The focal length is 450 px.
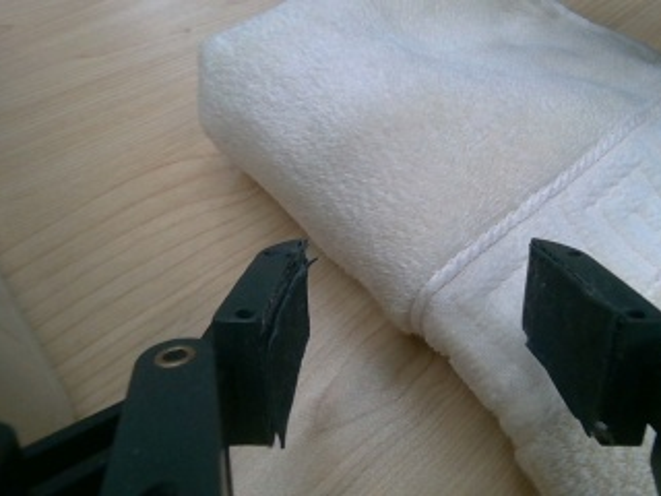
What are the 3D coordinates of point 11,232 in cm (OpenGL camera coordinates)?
(-12.4, 0.6, -18.4)

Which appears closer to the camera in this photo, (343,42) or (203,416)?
(203,416)

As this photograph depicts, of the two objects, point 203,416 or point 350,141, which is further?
point 350,141

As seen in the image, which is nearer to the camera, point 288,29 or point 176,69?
point 288,29

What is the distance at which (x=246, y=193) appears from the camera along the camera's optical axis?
0.193 metres

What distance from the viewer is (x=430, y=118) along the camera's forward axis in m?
0.142

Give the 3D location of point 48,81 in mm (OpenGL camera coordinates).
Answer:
(-140, 83, -234)

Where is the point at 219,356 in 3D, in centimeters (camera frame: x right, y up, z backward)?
(-1.7, -1.7, -7.2)

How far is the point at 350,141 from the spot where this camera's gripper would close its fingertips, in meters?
0.051

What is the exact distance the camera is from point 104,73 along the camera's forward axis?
23.8cm

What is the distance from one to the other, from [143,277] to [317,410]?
0.081 m

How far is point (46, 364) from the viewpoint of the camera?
0.152 m

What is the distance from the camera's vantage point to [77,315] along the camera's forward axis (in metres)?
0.164

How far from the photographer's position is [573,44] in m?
0.181

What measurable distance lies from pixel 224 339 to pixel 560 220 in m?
0.100

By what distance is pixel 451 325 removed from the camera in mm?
107

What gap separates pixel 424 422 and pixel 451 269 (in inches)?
2.30

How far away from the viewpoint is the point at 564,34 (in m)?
0.186

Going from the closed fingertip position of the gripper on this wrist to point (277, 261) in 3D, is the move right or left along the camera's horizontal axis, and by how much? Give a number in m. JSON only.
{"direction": "left", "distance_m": 0.031}

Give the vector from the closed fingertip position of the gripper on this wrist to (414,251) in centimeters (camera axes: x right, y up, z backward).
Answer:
(0.1, 0.6, -0.1)

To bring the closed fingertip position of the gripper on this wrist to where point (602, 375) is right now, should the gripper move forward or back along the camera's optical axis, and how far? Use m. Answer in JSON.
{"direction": "back", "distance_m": 0.042}

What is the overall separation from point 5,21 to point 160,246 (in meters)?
0.190

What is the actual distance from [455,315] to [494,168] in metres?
0.047

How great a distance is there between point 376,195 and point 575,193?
0.061m

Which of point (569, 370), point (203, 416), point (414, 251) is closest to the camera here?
point (203, 416)

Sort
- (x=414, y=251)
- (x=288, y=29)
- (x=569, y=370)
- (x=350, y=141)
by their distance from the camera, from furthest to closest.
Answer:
(x=288, y=29)
(x=350, y=141)
(x=414, y=251)
(x=569, y=370)

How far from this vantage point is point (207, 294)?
16.6 centimetres
